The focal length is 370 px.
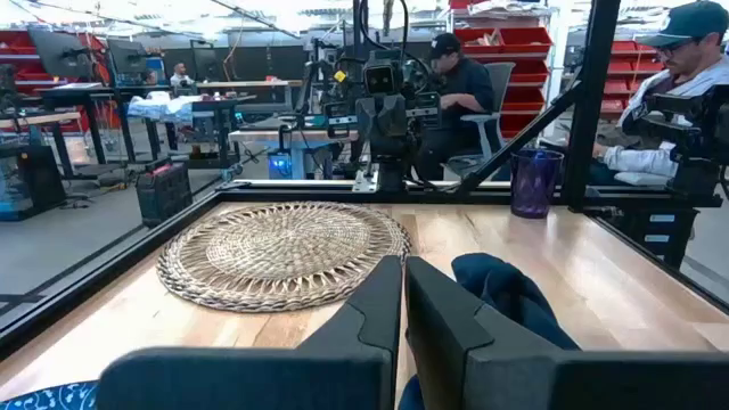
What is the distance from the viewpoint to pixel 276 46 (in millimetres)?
4445

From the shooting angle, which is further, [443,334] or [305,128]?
[305,128]

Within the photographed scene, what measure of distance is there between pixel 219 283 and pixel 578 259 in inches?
19.66

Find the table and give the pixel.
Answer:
[478,245]

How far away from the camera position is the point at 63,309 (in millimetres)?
415

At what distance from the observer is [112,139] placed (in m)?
4.559

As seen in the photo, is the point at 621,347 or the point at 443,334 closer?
the point at 443,334

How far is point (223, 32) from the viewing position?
440.7cm

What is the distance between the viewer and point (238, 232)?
627 mm

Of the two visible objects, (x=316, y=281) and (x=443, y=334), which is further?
(x=316, y=281)

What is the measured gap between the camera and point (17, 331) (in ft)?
1.204

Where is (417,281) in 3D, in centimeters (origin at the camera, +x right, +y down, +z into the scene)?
(1.2, 1.7, 8.6)

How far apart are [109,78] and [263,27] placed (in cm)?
189.9

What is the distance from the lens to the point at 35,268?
8.092 feet

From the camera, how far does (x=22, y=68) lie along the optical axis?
13.536 ft

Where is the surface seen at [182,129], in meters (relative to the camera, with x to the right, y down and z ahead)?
(-2.327, -1.006, 4.640)

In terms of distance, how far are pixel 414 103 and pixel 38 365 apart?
56.5 centimetres

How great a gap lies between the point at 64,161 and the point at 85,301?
4791 millimetres
